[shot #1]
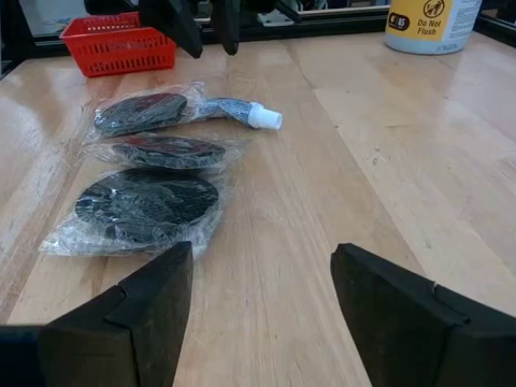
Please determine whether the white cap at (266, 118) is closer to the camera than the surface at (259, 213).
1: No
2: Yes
1: No
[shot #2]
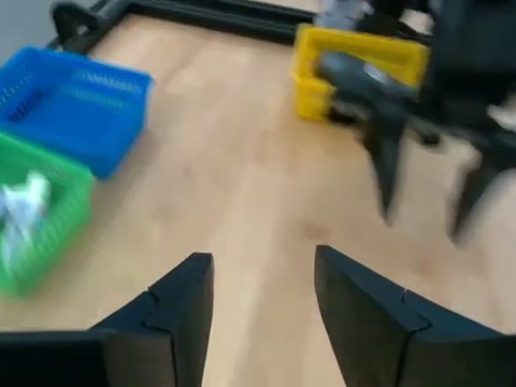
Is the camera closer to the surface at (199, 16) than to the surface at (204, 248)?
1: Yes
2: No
2: No
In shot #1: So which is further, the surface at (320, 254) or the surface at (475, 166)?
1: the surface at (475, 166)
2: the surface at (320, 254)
1: the surface at (475, 166)
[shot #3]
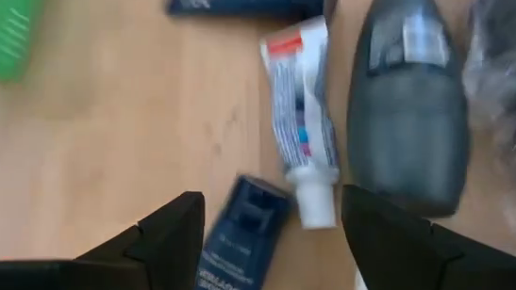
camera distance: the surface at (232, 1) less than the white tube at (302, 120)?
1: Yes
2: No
2: No
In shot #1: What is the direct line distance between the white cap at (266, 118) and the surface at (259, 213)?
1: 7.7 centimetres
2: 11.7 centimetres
2: 11.7 centimetres
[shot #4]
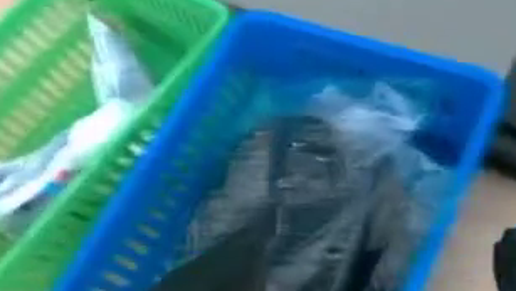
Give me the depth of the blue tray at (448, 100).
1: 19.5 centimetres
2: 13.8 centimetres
1: 19.5 centimetres
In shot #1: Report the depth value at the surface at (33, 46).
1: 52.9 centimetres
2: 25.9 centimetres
1: 52.9 centimetres
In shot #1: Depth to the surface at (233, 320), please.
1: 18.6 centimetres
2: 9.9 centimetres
1: 18.6 centimetres
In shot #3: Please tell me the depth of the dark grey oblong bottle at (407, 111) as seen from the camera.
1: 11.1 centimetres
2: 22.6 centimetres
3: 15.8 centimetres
1: 11.1 centimetres
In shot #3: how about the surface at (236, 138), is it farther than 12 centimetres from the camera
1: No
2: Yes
2: Yes
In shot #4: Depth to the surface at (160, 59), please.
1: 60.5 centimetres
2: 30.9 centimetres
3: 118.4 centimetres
2: 30.9 centimetres
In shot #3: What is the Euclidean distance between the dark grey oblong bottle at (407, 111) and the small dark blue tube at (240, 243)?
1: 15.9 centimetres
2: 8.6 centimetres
2: 8.6 centimetres
